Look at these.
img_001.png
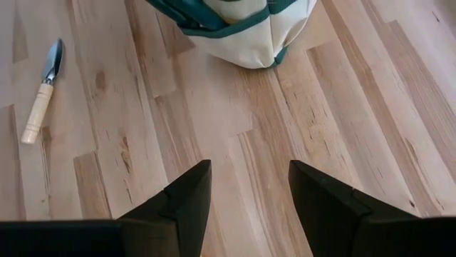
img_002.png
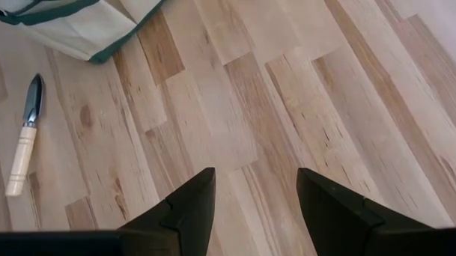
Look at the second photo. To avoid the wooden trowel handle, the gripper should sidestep right.
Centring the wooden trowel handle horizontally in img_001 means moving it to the right.
